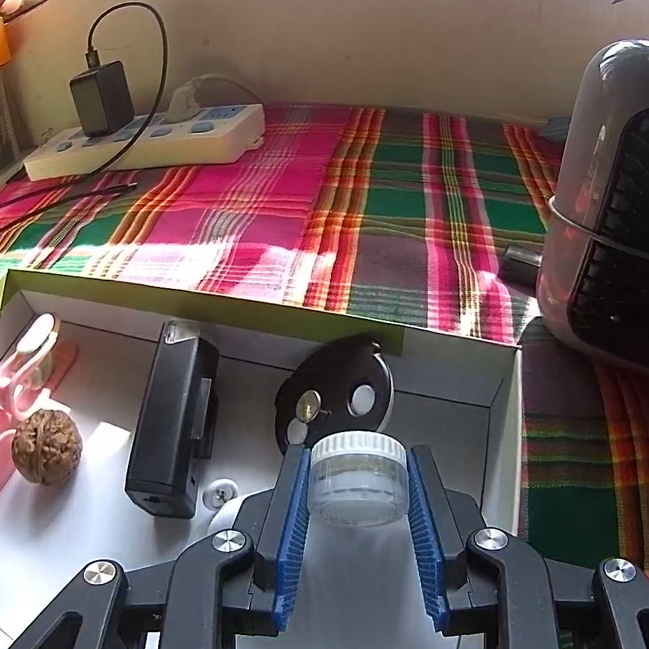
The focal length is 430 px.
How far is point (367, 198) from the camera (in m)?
0.258
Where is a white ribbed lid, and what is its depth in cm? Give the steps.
Pixel: (350, 441)
Edges: (313, 448), (404, 449)
Size in pixels = √((404 − 313)² + (449 − 448)²) = 91 px
True size ≈ 2.4 cm
Depth = focal length × true size ÷ size in pixels = 430 × 2.4 ÷ 91 = 11.3 cm
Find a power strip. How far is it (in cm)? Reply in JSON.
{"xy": [218, 135], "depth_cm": 28.2}
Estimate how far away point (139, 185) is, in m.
0.285
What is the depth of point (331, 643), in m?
0.104
